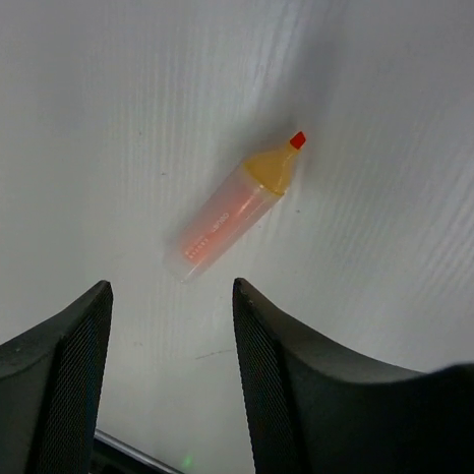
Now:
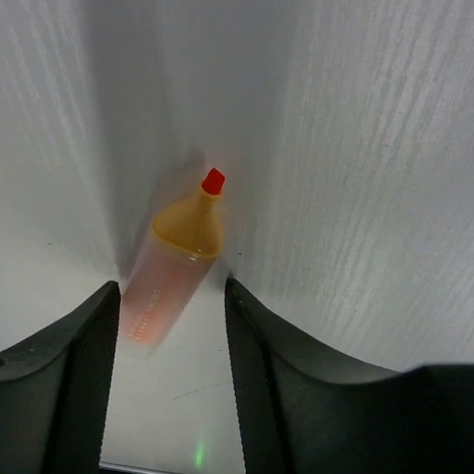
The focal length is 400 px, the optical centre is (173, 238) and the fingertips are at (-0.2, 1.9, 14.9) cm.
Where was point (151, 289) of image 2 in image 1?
[221, 211]
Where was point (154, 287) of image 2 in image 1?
[224, 210]
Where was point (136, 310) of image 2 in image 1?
[201, 229]
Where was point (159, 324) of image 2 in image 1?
[214, 248]
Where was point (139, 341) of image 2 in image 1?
[191, 260]
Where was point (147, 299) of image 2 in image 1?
[215, 220]
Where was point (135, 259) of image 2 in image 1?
[220, 184]
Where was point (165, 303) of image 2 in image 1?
[227, 227]
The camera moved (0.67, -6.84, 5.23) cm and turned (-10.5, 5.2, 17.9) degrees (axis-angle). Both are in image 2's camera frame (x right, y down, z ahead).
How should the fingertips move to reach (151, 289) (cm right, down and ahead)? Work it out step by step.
In image 1: (221, 211)
Lens distortion: small
With the camera's turn undone = (221, 211) rotated by (10.5, -5.2, -17.9) degrees = (163, 129)
Parallax in y = 129 - 289 = -160 px
Pixels from centre = 129 - 238 = -109 px
Depth = (focal length * move down - pixels from centre * move ahead) / parallax = (400 * (-6.84) - (-109) * 5.23) / (-160) = (-2736 - (-570.07)) / (-160) = -2165.93 / (-160) = 13.5 cm
Right of the camera = (x - centre x) * depth / focal length = (151 - 173) * 13.5 / 400 = -0.7 cm
Down from the camera = (y - centre y) * depth / focal length = (289 - 238) * 13.5 / 400 = 1.7 cm
Offset = (right, down, depth) - fingertips = (-0.7, 1.7, 13.5) - (-0.2, 1.9, 14.9) = (-0.5, -0.2, -1.4) cm
Would closing now pinch that exact spot? maybe
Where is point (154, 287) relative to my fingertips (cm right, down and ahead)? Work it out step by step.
In image 1: (224, 210)
Lens distortion: small
With the camera's turn undone = (224, 210) rotated by (10.5, -5.2, -17.9) degrees = (166, 127)
Parallax in y = 127 - 287 = -160 px
Pixels from centre = 127 - 238 = -111 px
Depth = (focal length * move down - pixels from centre * move ahead) / parallax = (400 * (-6.84) - (-111) * 5.23) / (-160) = (-2736 - (-580.53)) / (-160) = -2155.47 / (-160) = 13.5 cm
Right of the camera = (x - centre x) * depth / focal length = (154 - 173) * 13.5 / 400 = -0.6 cm
Down from the camera = (y - centre y) * depth / focal length = (287 - 238) * 13.5 / 400 = 1.7 cm
Offset = (right, down, depth) - fingertips = (-0.6, 1.7, 13.5) - (-0.2, 1.9, 14.9) = (-0.4, -0.2, -1.4) cm
Would closing now pinch that exact spot? maybe
